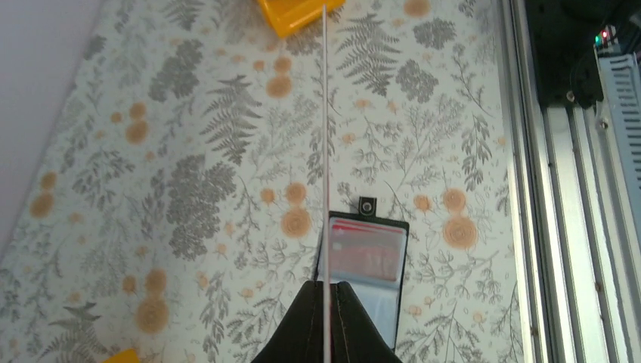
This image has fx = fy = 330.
How far away from the viewer does the metal rail located at (555, 190) sit? Roughly is fine. Say it as you would aloud.
=> Thirty-nine centimetres
How far into the scene is the red credit card located at (363, 258), counting from the camera? Roughly is fine. Say it as you would aloud.
=> Thirty-nine centimetres
Which of these is closer to the viewer: the spot at pixel (116, 213) or the spot at pixel (282, 296)?
=> The spot at pixel (282, 296)
